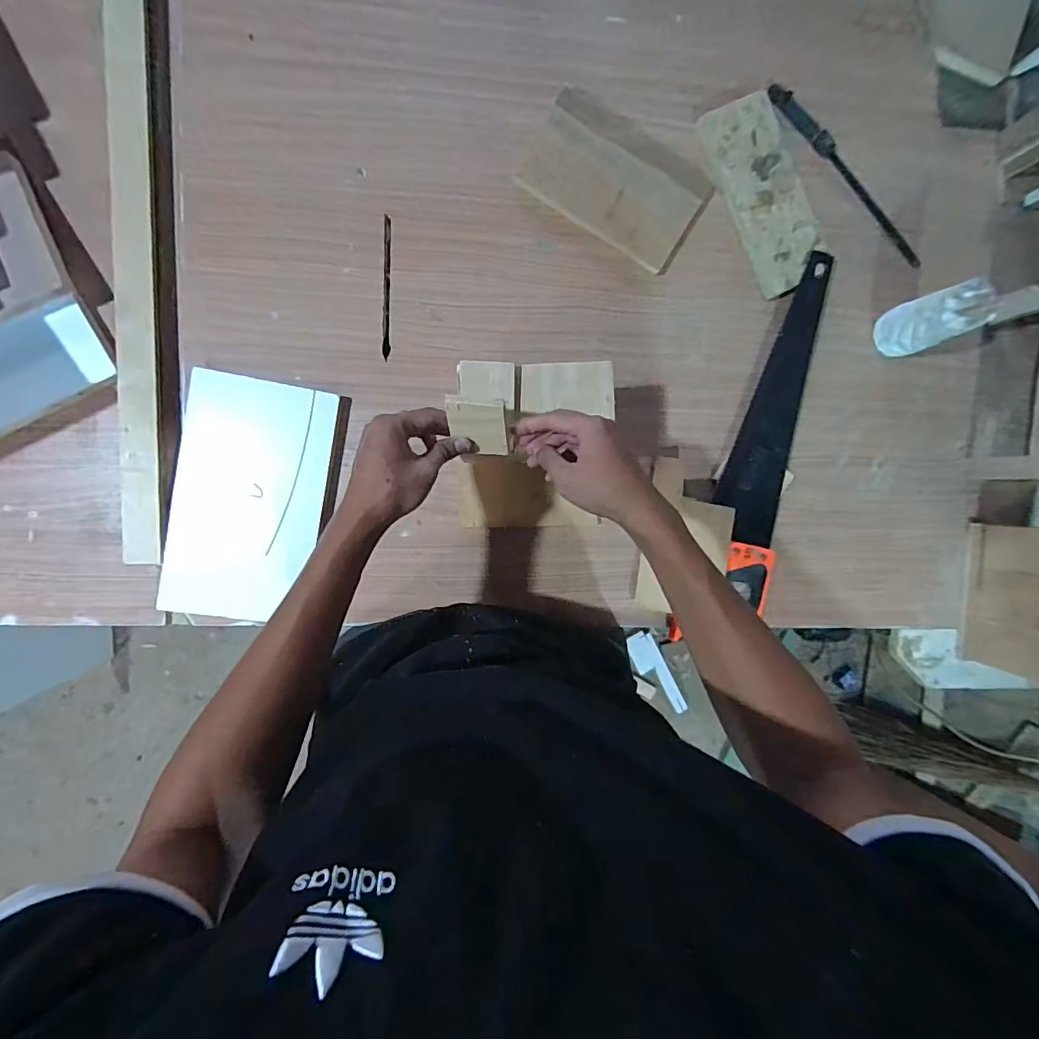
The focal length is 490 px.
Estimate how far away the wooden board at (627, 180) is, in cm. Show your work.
Endpoints: (537, 130), (690, 230)
Real size ~ 22.8 cm
Size in the image = sqrt((690 - 537)**2 + (230 - 130)**2) = 183 px
Distance from the camera = focal length * real size / size in the image = 490 * 22.8 / 183 = 61.0 cm
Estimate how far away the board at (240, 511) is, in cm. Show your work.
Endpoints: (273, 381), (235, 622)
Real size ~ 30.3 cm
Size in the image = sqrt((273 - 235)**2 + (622 - 381)**2) = 244 px
Distance from the camera = focal length * real size / size in the image = 490 * 30.3 / 244 = 60.8 cm
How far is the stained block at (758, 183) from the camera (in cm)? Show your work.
Endpoints: (725, 104), (794, 289)
Real size ~ 25.5 cm
Size in the image = sqrt((794 - 725)**2 + (289 - 104)**2) = 197 px
Distance from the camera = focal length * real size / size in the image = 490 * 25.5 / 197 = 63.4 cm
